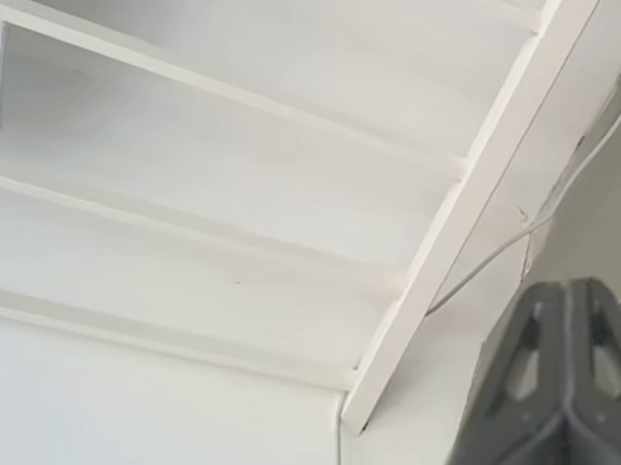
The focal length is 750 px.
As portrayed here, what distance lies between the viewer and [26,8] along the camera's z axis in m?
0.81

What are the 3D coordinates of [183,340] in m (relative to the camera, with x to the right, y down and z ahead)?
(-0.155, 0.141, 1.055)

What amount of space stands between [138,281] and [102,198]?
0.613 feet

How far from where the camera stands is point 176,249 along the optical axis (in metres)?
1.10

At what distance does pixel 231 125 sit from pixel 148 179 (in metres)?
0.14

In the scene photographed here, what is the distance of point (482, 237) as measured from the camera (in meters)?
1.13

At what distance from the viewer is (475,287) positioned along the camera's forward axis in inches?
45.57

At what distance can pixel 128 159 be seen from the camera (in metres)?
1.13

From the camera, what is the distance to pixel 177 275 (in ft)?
3.61

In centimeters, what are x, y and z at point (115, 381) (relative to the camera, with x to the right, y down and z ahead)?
(-24.2, 19.5, 108.1)

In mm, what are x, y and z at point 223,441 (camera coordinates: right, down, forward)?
(-112, 287, 1096)

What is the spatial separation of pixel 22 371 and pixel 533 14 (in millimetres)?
767

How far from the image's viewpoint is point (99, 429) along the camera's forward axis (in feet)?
3.53

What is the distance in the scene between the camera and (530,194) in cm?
111.2

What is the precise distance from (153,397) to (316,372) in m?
0.21

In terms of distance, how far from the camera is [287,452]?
1108 mm

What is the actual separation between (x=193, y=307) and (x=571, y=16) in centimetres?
64.3
